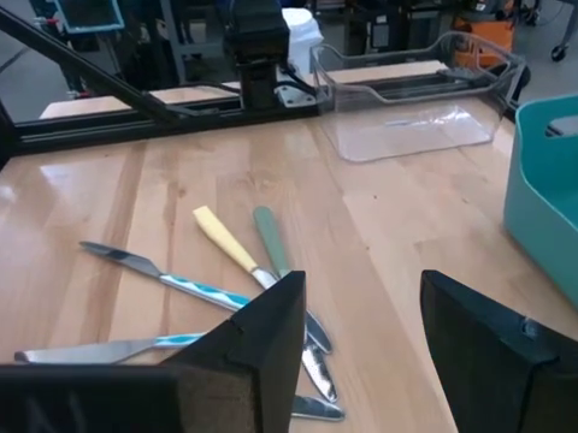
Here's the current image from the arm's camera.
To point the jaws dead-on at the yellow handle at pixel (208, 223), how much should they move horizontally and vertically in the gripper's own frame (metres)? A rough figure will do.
0.13 m left, then 0.09 m down

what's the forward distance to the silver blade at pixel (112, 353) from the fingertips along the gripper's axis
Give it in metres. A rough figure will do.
0.14 m

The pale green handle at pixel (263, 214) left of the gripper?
yes

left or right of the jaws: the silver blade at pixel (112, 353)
left

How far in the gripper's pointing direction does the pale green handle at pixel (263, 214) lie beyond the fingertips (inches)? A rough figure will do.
11 in

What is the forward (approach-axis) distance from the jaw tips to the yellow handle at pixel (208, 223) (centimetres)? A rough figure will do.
27 cm

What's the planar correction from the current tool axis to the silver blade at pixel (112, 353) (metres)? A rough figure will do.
0.17 m left, then 0.14 m down

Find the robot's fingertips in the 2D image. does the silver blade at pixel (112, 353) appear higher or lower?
lower

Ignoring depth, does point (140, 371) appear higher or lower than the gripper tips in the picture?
lower

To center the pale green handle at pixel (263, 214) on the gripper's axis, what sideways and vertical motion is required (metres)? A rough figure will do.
0.08 m left, then 0.09 m down

